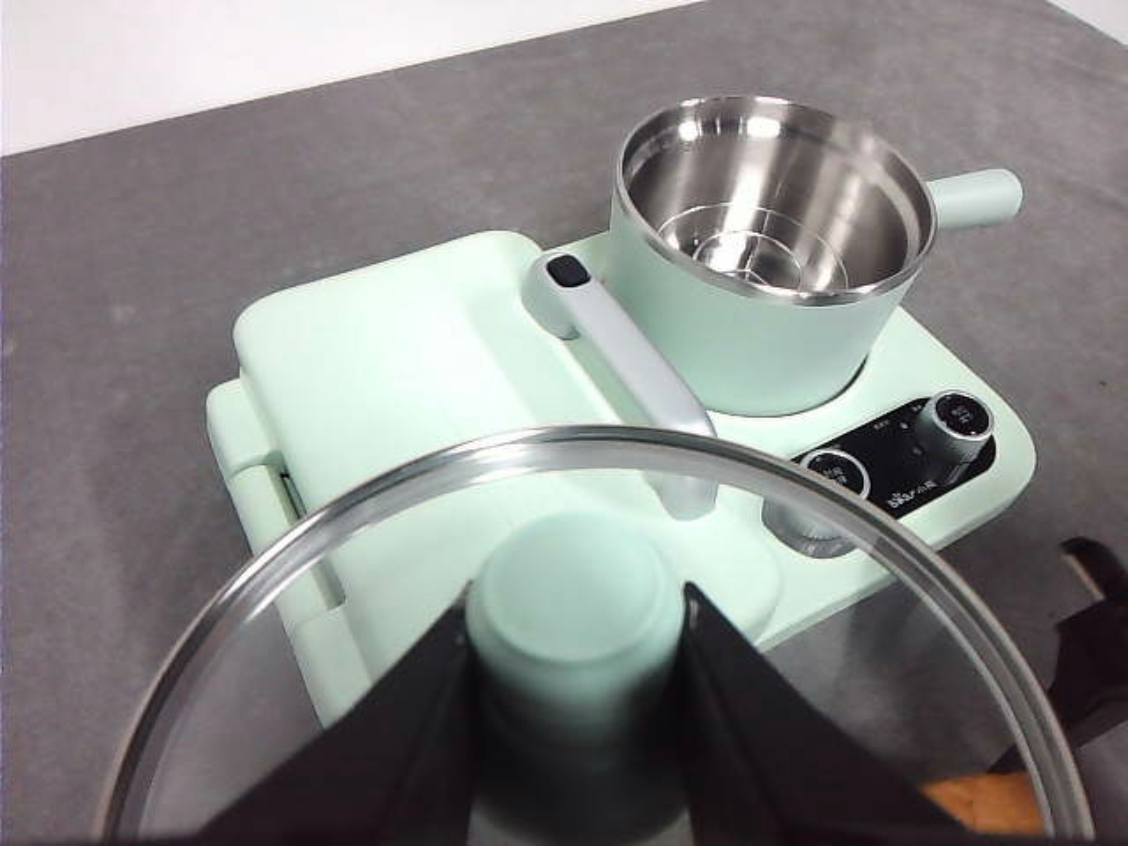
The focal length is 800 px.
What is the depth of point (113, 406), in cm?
45.4
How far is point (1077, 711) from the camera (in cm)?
30.9
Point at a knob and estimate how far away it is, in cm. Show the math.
Pixel: (954, 427)
Opposite edges: (932, 457), (975, 396)
Apparent size = sqrt((975 - 932)**2 + (457 - 396)**2) = 75 px
True size ~ 4.0 cm
Depth = focal length * true size / apparent size = 800 * 4.0 / 75 = 42.7 cm
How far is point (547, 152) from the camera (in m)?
0.64
